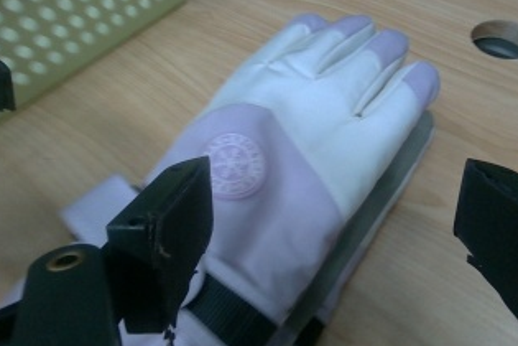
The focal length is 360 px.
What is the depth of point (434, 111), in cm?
25.2
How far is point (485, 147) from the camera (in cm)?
23.1
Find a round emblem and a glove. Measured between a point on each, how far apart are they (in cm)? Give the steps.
Round emblem: pixel (237, 160), depth ≈ 14.8 cm
Glove: pixel (303, 127), depth ≈ 16.3 cm
Offset in the image plane ≈ 3.1 cm
Depth offset = 16.3 - 14.8 = 1.5 cm
Straight-line distance = sqrt(offset in the image plane^2 + depth offset^2) = sqrt(3.1^2 + 1.5^2) = 3.4 cm
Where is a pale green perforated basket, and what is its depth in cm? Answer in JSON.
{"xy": [43, 17], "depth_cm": 26.4}
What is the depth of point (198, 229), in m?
0.09
